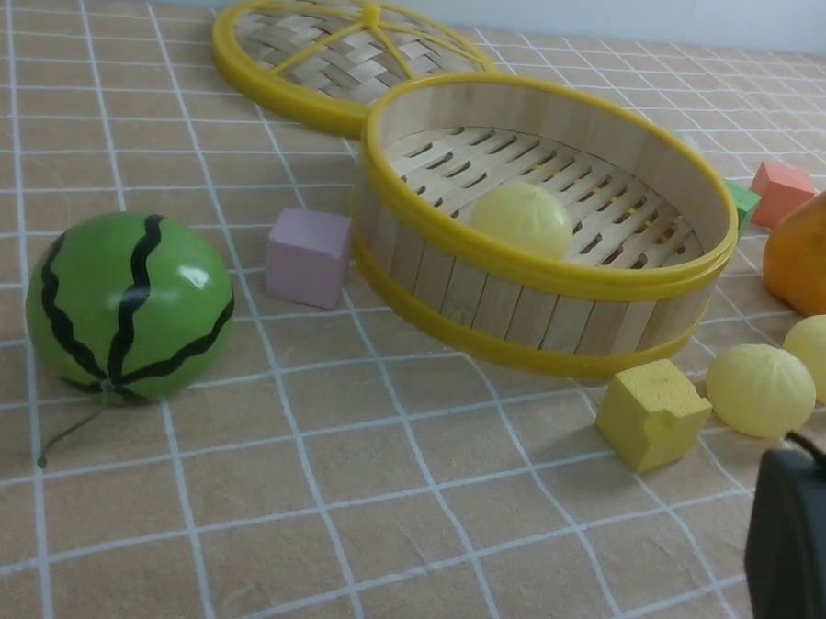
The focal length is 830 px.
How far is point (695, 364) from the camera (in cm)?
46.9
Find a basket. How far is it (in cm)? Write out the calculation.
Position in the image: (597, 312)
Edge pixels: (365, 168), (712, 288)
Apparent span = √((712 − 365)² + (288 − 168)²) = 367 px
True span ≈ 19.2 cm
Depth = focal length × true span / apparent span = 830 × 19.2 / 367 = 43.4 cm
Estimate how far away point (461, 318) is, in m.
0.42
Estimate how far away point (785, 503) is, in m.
0.10
